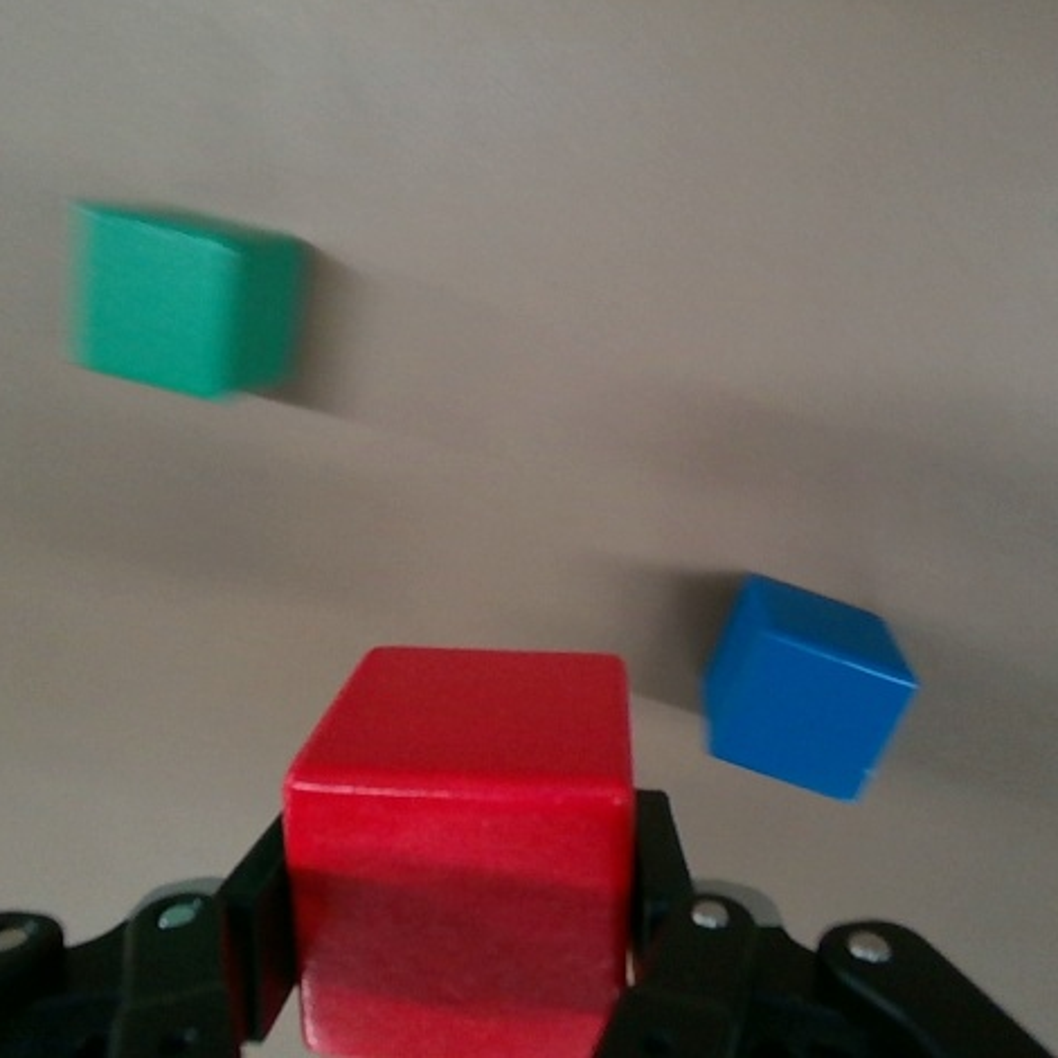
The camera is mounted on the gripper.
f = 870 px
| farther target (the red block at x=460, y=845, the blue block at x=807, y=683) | blue block |
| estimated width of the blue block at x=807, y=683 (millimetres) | 66 |
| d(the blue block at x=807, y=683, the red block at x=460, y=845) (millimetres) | 168 |
